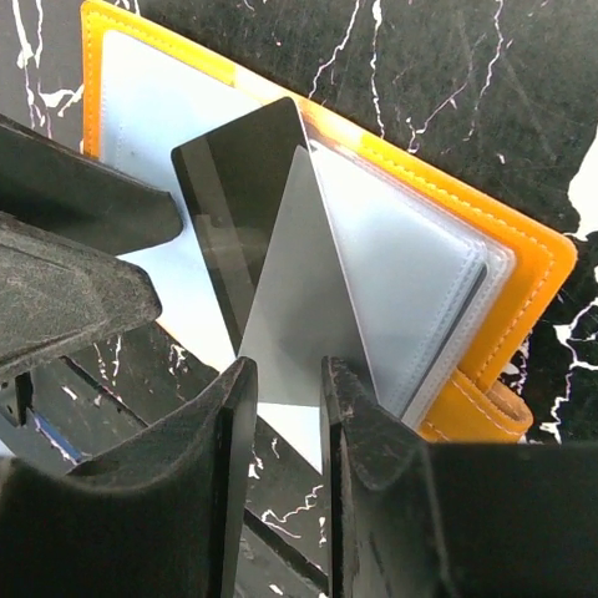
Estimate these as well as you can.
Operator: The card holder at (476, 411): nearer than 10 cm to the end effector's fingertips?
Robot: yes
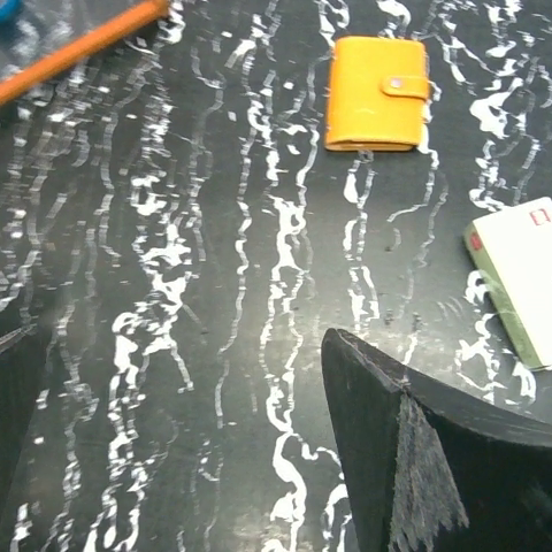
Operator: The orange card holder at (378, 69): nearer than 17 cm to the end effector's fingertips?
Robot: no
